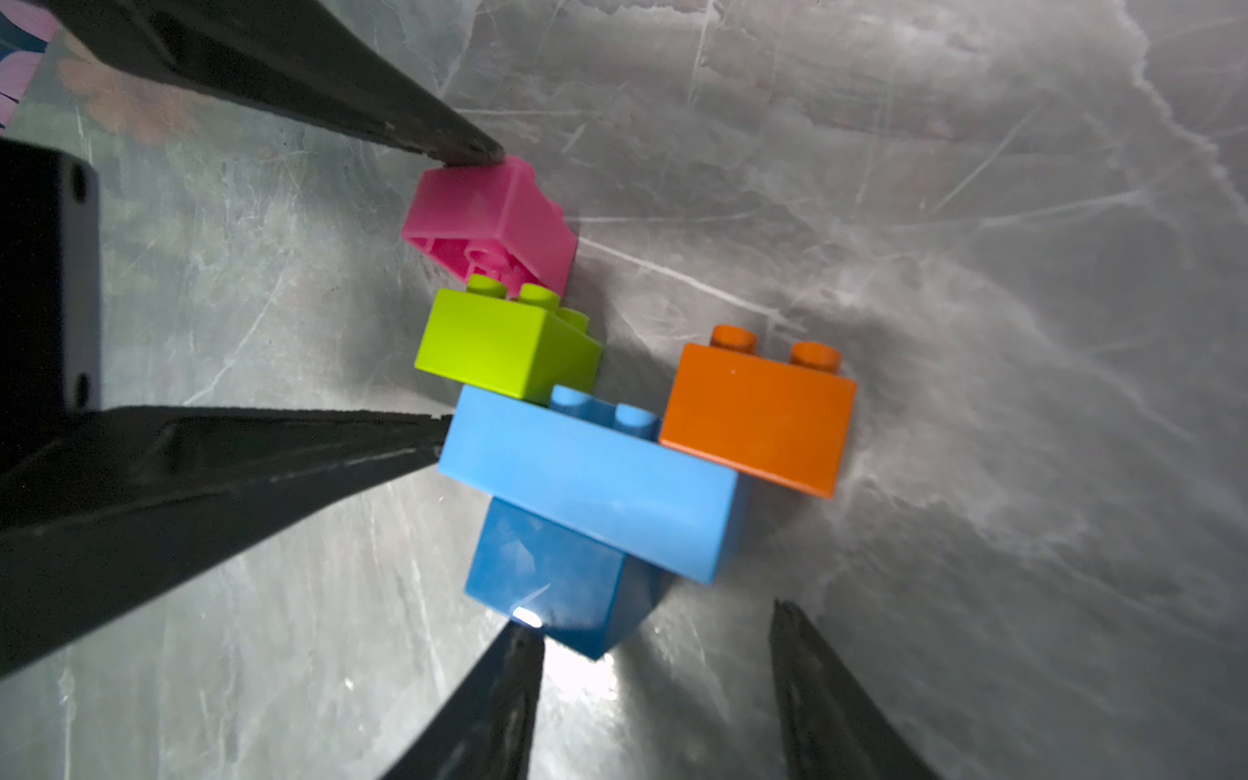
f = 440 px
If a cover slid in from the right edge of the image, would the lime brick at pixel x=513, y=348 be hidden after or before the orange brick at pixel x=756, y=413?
After

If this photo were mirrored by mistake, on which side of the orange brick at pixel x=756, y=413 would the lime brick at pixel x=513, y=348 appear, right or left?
Right

